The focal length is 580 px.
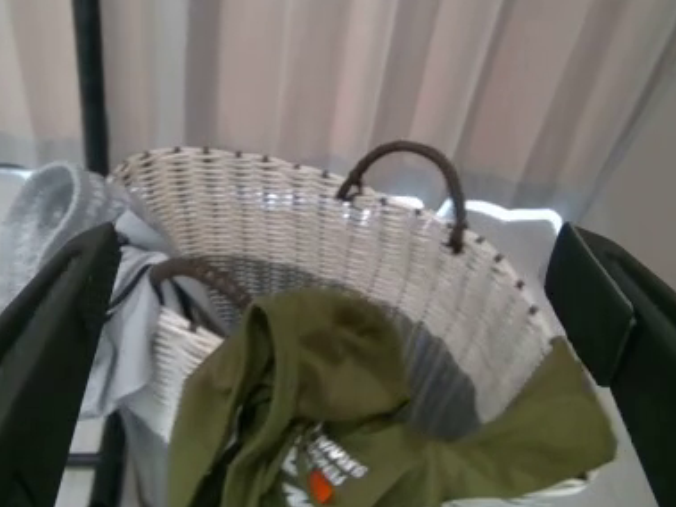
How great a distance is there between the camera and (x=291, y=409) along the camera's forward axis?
0.310 meters

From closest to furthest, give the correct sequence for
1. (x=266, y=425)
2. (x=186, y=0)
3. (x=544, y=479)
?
(x=266, y=425)
(x=544, y=479)
(x=186, y=0)

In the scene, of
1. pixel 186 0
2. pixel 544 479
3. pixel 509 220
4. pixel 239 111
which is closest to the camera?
pixel 544 479

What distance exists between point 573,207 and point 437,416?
97.9 cm

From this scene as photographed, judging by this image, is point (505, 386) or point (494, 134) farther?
point (494, 134)

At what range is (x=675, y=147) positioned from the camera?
111.1cm

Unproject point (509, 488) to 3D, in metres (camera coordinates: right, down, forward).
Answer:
(0.104, 0.144, 0.359)

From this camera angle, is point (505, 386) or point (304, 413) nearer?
point (304, 413)

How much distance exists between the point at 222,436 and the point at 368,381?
97 millimetres

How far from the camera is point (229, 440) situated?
1.147ft

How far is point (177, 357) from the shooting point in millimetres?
411

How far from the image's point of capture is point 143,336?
15.53 inches

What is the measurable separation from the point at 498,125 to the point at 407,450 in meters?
1.138

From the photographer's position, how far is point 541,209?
5.015ft

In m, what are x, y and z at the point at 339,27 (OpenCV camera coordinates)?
(0.001, -0.472, 1.210)

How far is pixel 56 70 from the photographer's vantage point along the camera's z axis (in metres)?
1.196

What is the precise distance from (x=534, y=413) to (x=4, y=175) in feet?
4.251

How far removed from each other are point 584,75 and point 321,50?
0.577 m

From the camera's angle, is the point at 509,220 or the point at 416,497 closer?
the point at 416,497

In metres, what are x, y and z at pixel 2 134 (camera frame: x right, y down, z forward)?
(-0.774, -0.274, 1.264)

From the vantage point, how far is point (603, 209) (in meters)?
1.274

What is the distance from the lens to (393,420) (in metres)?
0.369

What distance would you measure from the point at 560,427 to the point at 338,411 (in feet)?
0.597
